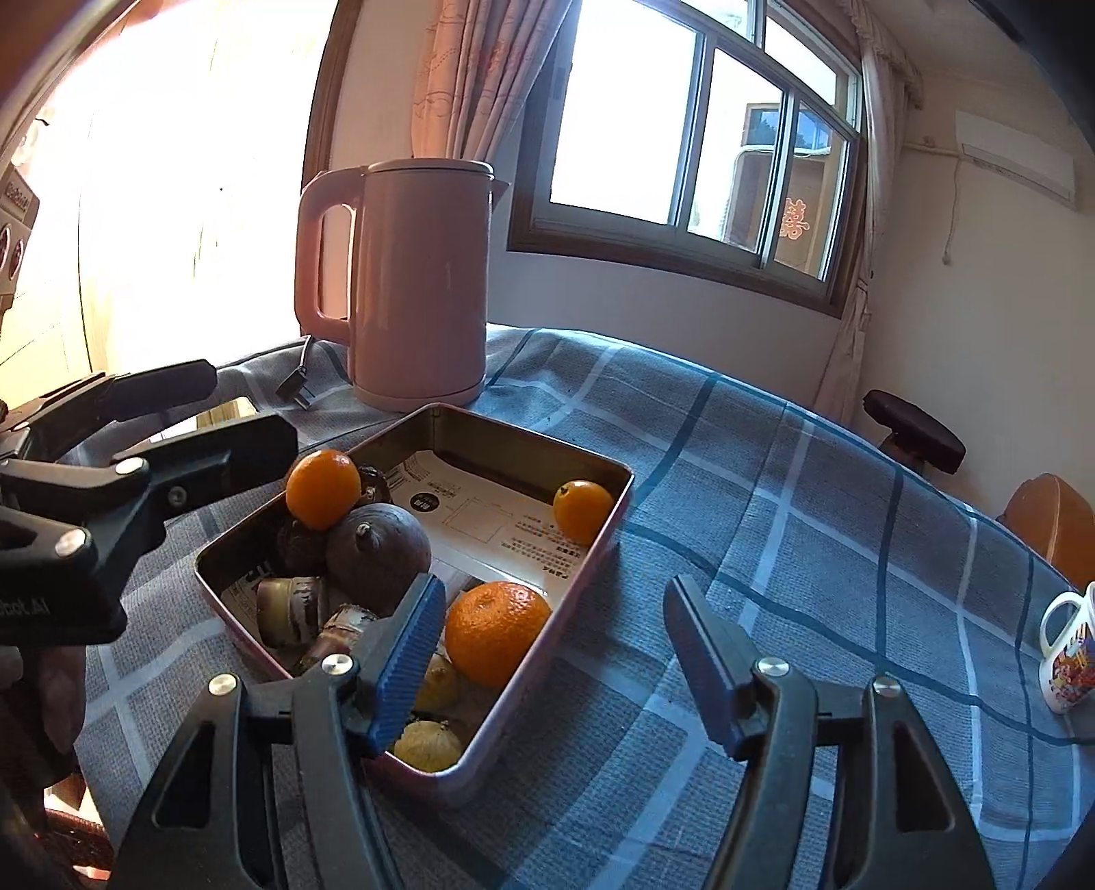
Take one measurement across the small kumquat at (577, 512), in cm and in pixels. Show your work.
True size: about 3.6 cm
Edge pixels: (564, 537), (593, 482)
Size in pixels = sqrt((593 - 564)^2 + (537 - 482)^2) = 62 px
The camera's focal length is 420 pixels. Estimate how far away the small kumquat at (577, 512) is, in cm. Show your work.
Distance from the camera = focal length * true size / size in pixels = 420 * 3.6 / 62 = 24.4 cm
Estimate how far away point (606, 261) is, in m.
1.152
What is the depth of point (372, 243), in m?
0.301
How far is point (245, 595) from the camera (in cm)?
16.7
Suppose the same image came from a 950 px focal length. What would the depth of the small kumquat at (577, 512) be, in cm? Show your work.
Distance from the camera = focal length * true size / size in pixels = 950 * 3.6 / 62 = 55.2 cm
